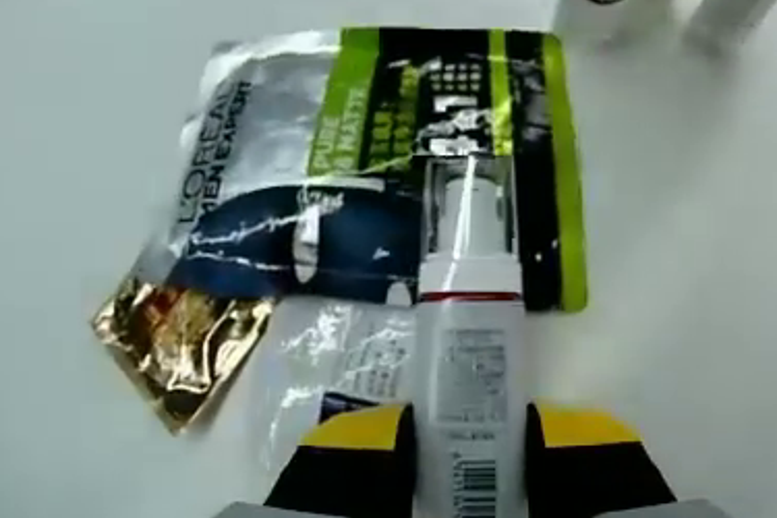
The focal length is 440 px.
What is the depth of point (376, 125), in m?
0.158
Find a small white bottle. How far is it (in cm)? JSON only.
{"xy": [469, 390], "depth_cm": 10.1}
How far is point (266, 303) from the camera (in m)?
0.134
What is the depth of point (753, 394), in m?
0.126
